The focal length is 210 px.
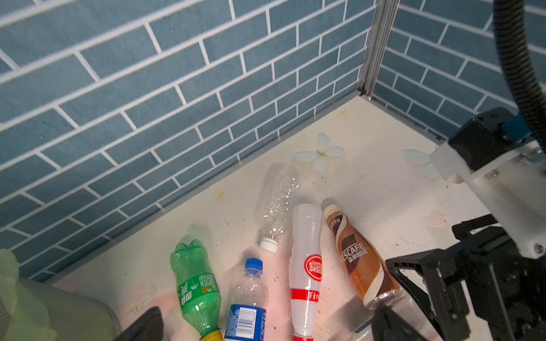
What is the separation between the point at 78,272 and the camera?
1.334 feet

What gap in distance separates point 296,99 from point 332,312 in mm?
439

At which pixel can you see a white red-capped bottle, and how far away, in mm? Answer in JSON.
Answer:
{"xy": [306, 280], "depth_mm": 312}

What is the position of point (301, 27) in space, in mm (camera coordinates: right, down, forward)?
(53, -256, 442)

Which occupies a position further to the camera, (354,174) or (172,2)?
(354,174)

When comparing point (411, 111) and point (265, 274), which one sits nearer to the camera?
point (265, 274)

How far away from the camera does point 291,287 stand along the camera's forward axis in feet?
1.06

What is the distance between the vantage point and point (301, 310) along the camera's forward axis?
0.981 feet

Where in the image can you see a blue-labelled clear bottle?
[246,309]

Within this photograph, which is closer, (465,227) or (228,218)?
(465,227)

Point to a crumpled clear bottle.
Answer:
(277,204)

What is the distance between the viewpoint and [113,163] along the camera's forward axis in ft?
1.23

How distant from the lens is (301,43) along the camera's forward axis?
1.528 ft

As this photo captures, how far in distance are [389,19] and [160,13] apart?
498mm

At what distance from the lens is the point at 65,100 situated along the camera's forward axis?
290mm

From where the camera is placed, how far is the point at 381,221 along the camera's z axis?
0.41 meters

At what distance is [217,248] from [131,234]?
204 mm

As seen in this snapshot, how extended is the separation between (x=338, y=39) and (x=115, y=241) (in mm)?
658

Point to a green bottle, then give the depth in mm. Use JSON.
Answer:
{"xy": [196, 286], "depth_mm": 311}

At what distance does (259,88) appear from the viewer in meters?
0.47

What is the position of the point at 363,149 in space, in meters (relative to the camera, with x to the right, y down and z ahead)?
(0.211, -0.042, 0.514)
